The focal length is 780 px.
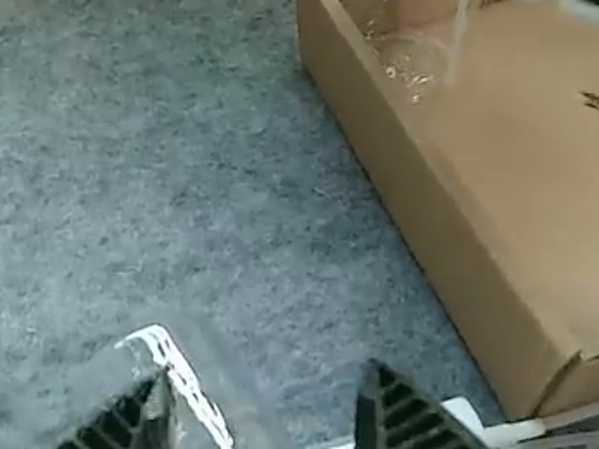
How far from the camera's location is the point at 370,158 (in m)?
0.25

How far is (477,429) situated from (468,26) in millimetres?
155

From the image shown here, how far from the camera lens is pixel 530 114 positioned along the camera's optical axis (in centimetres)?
27.4

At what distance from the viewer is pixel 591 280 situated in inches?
9.31

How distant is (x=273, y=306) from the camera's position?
8.97 inches

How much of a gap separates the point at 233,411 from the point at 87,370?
0.143 feet

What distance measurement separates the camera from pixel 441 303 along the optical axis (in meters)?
0.23

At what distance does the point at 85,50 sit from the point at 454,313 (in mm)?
166

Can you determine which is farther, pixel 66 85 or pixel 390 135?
pixel 66 85

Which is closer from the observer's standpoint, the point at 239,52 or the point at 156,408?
the point at 156,408

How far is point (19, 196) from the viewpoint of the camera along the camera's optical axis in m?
0.25

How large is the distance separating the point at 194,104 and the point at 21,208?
0.07 m

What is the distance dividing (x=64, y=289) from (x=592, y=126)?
17.9 centimetres

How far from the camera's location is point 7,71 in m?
0.28

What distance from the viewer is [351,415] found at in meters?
0.21

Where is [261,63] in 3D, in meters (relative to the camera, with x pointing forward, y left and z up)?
(0.288, 0.014, 0.058)

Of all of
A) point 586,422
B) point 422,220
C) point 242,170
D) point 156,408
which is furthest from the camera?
point 242,170

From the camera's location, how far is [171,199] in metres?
0.25

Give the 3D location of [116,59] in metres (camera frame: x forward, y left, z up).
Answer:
(0.287, 0.067, 0.061)

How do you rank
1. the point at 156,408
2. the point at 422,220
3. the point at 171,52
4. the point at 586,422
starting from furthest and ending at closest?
the point at 171,52 > the point at 422,220 > the point at 586,422 > the point at 156,408

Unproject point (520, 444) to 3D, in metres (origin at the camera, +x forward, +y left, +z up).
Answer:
(0.203, -0.056, -0.056)

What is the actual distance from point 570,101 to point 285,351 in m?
0.14

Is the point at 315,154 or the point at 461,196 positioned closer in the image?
the point at 461,196
